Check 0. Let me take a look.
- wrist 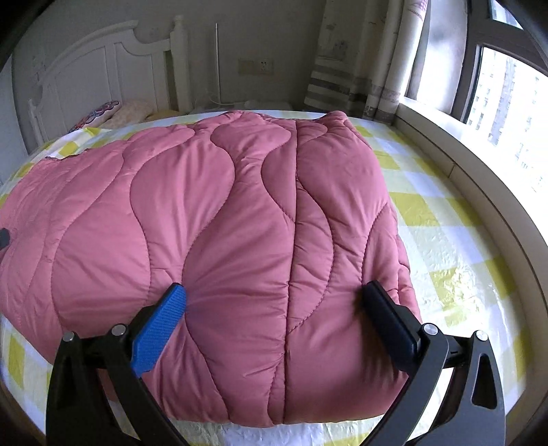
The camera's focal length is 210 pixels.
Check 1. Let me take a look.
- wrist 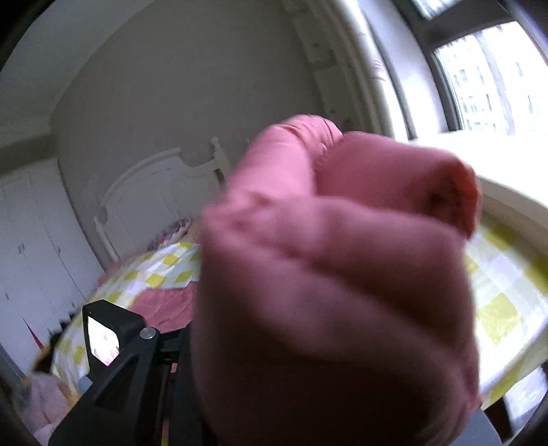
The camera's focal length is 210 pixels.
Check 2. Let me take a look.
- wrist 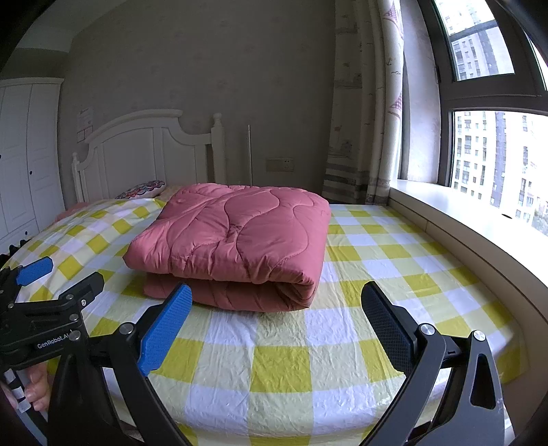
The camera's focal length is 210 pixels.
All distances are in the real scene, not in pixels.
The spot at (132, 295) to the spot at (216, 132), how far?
1.233 metres.
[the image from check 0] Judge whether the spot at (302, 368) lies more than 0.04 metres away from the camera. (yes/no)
Yes.
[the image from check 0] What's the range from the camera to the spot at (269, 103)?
0.948 metres.
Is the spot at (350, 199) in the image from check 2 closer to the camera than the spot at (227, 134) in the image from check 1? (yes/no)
Yes.
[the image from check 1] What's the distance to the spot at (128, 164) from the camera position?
1.330 metres.
